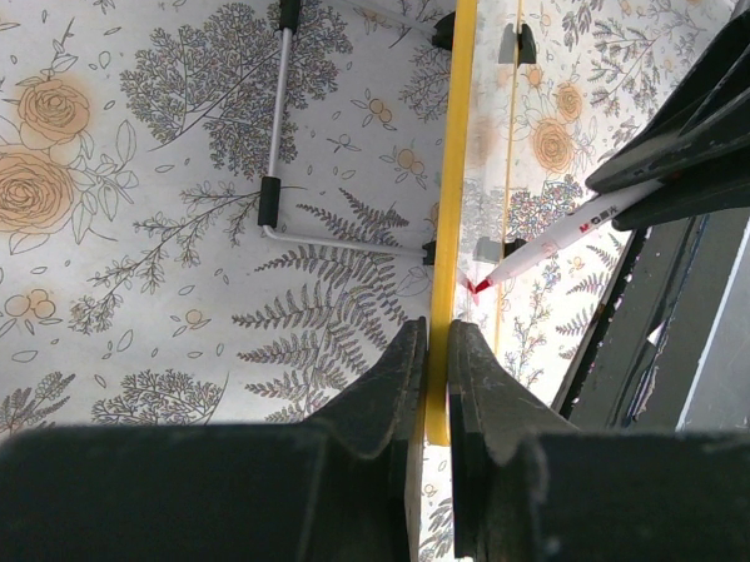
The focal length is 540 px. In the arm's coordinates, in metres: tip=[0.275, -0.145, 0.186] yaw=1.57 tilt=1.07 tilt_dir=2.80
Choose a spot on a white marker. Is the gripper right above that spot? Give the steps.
White marker: pixel (610, 204)
Spot straight below the gripper: (283, 326)
Offset right in the image ≈ 0.069 m
Offset up in the image ≈ 0.045 m
Image right, in the arm's axes = (cos(yaw), sin(yaw)) = (cos(1.57), sin(1.57)) = (0.001, 1.000)
Image up, in the arm's axes = (-sin(yaw), cos(yaw)) = (-1.000, 0.001)
Move = offset right × image right + offset up × image up = 0.069 × (0.001, 1.000) + 0.045 × (-1.000, 0.001) = (-0.045, 0.069) m
Goal = tip + move = (0.275, -0.145) + (-0.045, 0.069) = (0.230, -0.076) m
Length of the move = √((-0.045)² + 0.069²) = 0.082 m
Lined up (within 0.02 m)? 0.082 ≥ 0.02, so no
